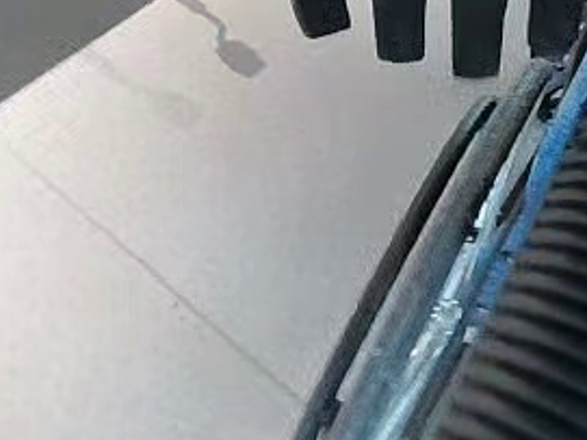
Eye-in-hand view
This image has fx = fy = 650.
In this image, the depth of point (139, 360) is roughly 76.1cm.
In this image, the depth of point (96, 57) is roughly 90.8cm.
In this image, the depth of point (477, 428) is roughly 5.3cm.
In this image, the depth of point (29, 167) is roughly 85.0cm.
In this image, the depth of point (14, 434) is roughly 74.5cm.
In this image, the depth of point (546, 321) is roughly 5.3cm.
